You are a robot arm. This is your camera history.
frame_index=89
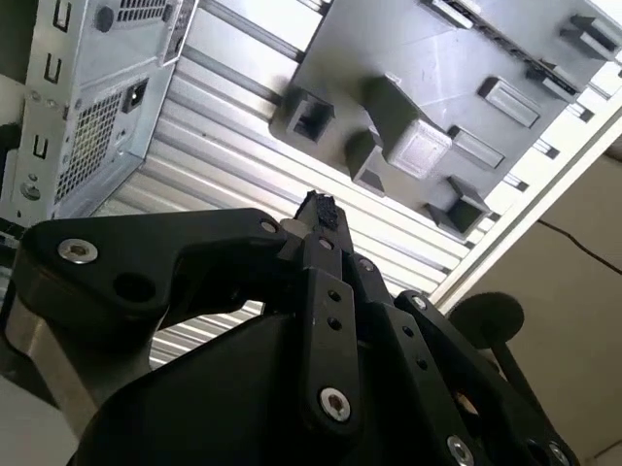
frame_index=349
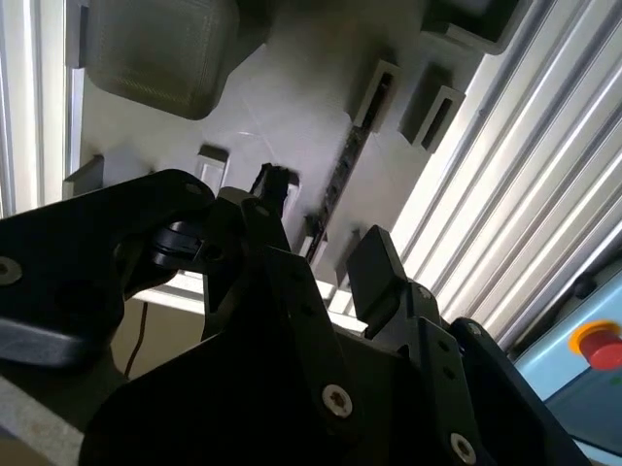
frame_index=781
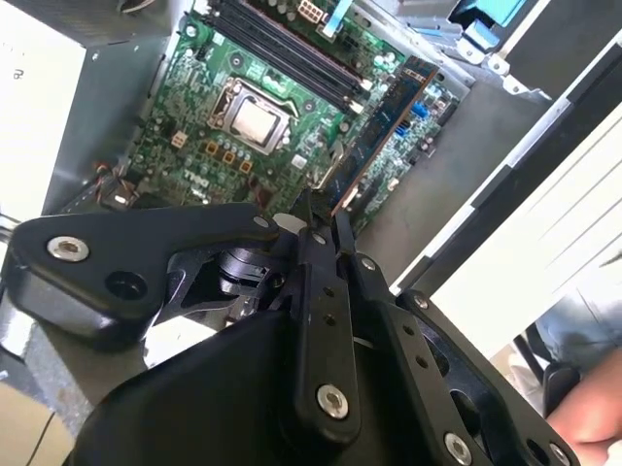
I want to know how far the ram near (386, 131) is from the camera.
Around 143 mm.

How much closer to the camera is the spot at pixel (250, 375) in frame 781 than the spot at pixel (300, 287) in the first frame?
25 mm.

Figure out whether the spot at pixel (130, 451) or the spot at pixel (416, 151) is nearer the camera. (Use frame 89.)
The spot at pixel (130, 451).

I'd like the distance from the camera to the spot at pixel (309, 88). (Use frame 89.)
Around 320 mm.

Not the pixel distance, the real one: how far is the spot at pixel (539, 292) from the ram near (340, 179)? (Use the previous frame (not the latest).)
Around 201 mm.

